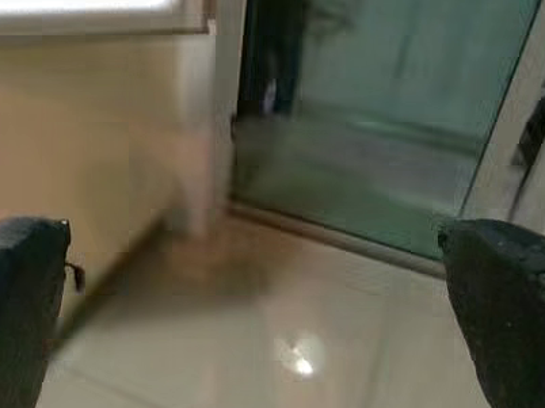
hey which is further back, the surface at (15, 401) or the surface at (105, 106)
Reply in plain English.
For the surface at (15, 401) versus the surface at (105, 106), the deeper object is the surface at (105, 106).

Depth order question: does the surface at (119, 106) come after the surface at (476, 240) going away from the camera? (yes/no)
Yes.

i need the depth for the surface at (365, 393)
[cm] Reply in plain English.
The distance from the camera to the surface at (365, 393) is 100.6 centimetres.

Depth to the surface at (349, 391), please. [cm] Reply in plain English.
The range from the camera to the surface at (349, 391) is 100.7 centimetres.

